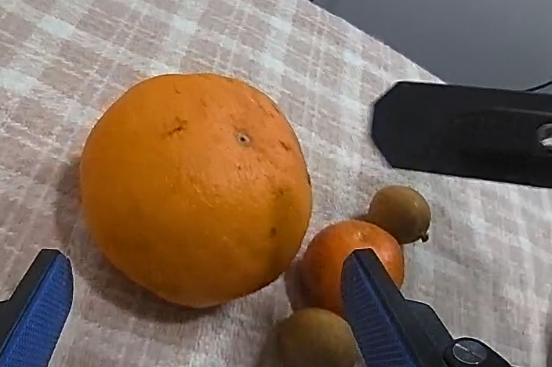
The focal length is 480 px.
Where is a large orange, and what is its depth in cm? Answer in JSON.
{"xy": [197, 188], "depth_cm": 11.9}
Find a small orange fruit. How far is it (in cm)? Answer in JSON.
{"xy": [335, 241], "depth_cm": 16.2}
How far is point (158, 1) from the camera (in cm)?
23.6
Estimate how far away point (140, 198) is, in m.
0.118
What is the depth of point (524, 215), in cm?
27.2
